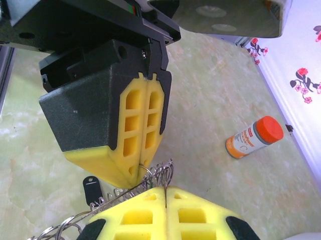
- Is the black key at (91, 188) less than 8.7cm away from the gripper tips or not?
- No.
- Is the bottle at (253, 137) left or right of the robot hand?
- I'd say right.
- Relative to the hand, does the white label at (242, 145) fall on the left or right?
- The answer is right.
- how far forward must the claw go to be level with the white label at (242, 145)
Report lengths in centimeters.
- Looks like 27.4cm.
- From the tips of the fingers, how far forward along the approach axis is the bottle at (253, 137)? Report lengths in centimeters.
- 26.0cm.
